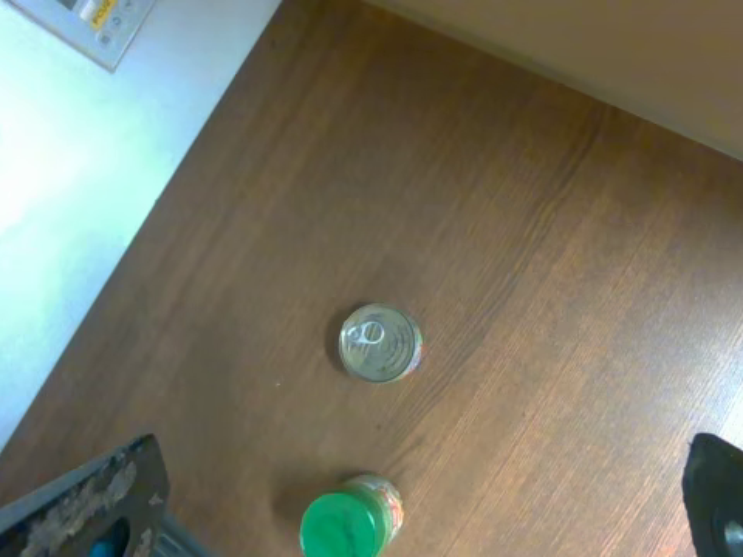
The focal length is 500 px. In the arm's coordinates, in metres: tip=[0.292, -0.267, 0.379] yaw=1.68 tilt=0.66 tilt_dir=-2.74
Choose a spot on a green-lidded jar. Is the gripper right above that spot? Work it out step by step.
Green-lidded jar: at (352, 519)
Spot straight below the gripper: (520, 394)
Gap right in the image: about -0.130 m
Gap up in the image: about -0.097 m
Image right, in the arm's axes = (cos(yaw), sin(yaw)) = (cos(1.68), sin(1.68)) = (-0.109, 0.994)
Image up, in the arm's axes = (-sin(yaw), cos(yaw)) = (-0.994, -0.109)
Move = gap right * image right + gap up * image up = -0.130 * (-0.109, 0.994) + (-0.097) * (-0.994, -0.109) = (0.111, -0.119) m
New position = tip + move = (0.292, -0.267) + (0.111, -0.119) = (0.403, -0.386) m
Length of the move = sqrt(0.111^2 + (-0.119)^2) = 0.163 m
Lined up (within 0.02 m)? 0.163 >= 0.02, so no
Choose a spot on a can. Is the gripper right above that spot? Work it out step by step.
Can: at (380, 342)
Spot straight below the gripper: (520, 394)
Gap right in the image: about -0.128 m
Gap up in the image: about 0.046 m
Image right, in the arm's axes = (cos(yaw), sin(yaw)) = (cos(1.68), sin(1.68)) = (-0.109, 0.994)
Image up, in the arm's axes = (-sin(yaw), cos(yaw)) = (-0.994, -0.109)
Move = gap right * image right + gap up * image up = -0.128 * (-0.109, 0.994) + 0.046 * (-0.994, -0.109) = (-0.032, -0.132) m
New position = tip + move = (0.292, -0.267) + (-0.032, -0.132) = (0.260, -0.399) m
Length of the move = sqrt((-0.032)^2 + (-0.132)^2) = 0.136 m
Lined up (within 0.02 m)? 0.136 >= 0.02, so no
